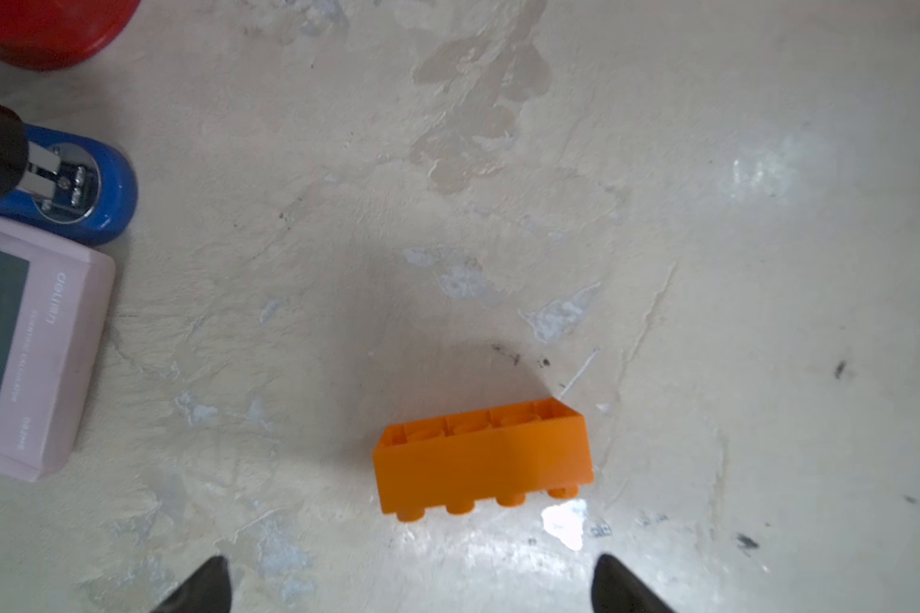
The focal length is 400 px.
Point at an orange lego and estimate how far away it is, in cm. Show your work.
Position in the image: (510, 451)
Opposite edges: (376, 477), (587, 443)
Size in pixels = sqrt((587 - 376)^2 + (477 - 443)^2) = 214 px
Physical size: about 6.3 cm
Distance from the camera = focal length * physical size / size in pixels = 400 * 6.3 / 214 = 11.8 cm
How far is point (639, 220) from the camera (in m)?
0.14
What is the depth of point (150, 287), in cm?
15.7
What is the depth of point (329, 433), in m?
0.15
